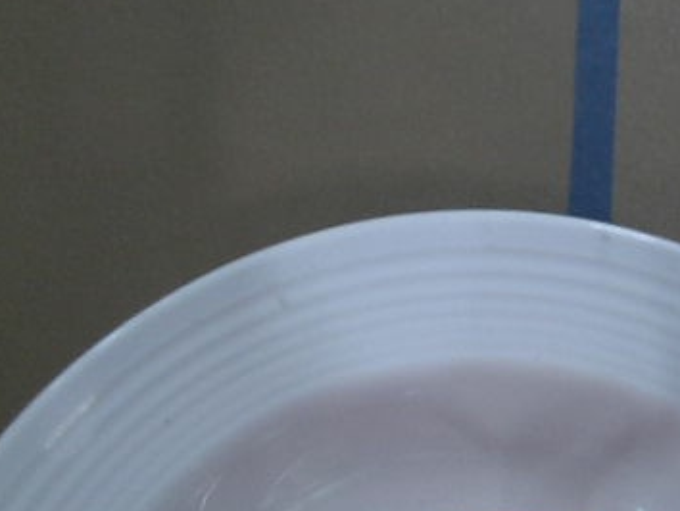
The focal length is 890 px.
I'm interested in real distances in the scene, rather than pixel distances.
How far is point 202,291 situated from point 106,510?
4.3cm

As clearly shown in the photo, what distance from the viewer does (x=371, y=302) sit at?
6.47 inches

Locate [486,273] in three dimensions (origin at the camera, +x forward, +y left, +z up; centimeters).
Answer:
(16.4, -2.7, -0.3)

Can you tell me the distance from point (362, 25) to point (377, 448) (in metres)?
0.100

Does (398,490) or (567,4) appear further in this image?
(567,4)

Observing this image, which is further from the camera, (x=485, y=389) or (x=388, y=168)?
(x=388, y=168)

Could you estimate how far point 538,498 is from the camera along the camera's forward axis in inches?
6.80

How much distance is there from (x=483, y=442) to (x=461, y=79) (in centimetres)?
8.6

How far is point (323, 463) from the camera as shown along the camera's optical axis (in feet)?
0.567

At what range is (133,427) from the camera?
0.535ft

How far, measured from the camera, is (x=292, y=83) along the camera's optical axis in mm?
212

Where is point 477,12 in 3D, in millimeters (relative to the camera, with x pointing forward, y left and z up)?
(212, -33, 57)

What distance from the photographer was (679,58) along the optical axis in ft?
0.673

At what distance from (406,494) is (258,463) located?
0.030m

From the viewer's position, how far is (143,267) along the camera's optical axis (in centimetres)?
20.6

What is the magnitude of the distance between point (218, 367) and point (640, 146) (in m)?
0.109

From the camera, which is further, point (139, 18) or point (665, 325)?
point (139, 18)

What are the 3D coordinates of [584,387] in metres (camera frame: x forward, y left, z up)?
(0.164, -0.046, -0.025)

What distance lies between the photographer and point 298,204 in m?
0.206

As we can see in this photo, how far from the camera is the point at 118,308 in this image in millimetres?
204

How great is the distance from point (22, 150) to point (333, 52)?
0.075 metres
